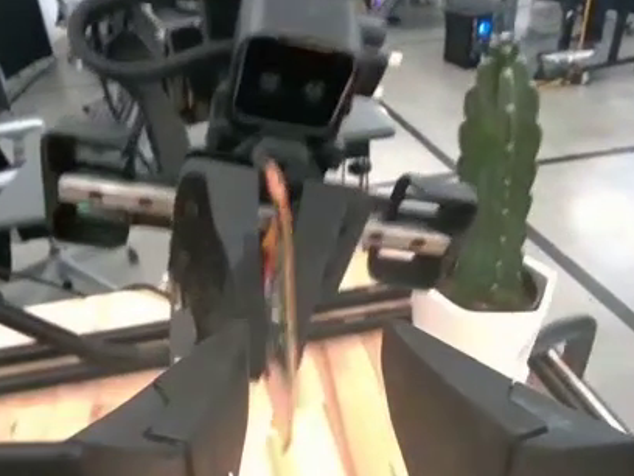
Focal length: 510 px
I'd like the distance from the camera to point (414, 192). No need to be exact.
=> 23 cm
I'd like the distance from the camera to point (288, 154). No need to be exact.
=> 22 cm
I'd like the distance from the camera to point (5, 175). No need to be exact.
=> 166 cm
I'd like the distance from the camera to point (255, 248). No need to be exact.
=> 18 cm
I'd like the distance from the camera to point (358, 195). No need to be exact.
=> 20 cm
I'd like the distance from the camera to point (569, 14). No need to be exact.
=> 459 cm
